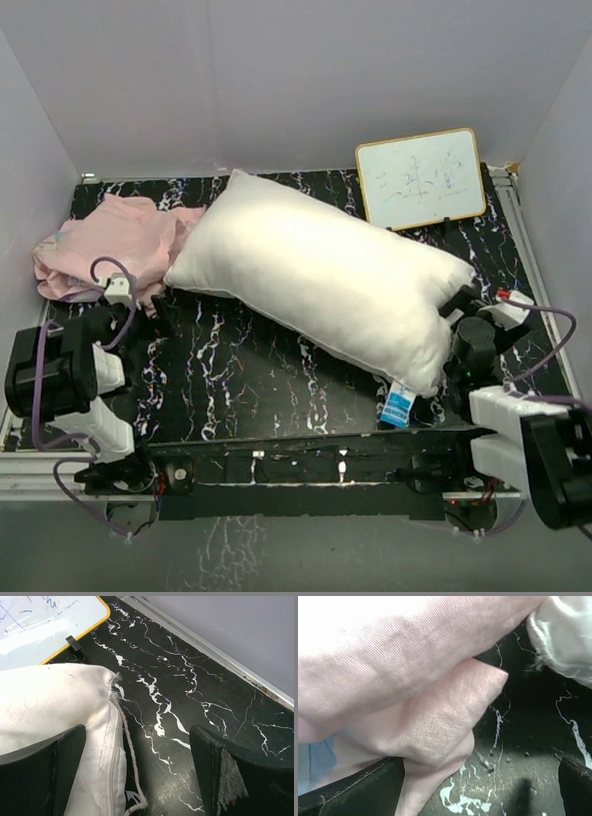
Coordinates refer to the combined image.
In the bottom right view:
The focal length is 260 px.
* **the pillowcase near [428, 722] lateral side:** left
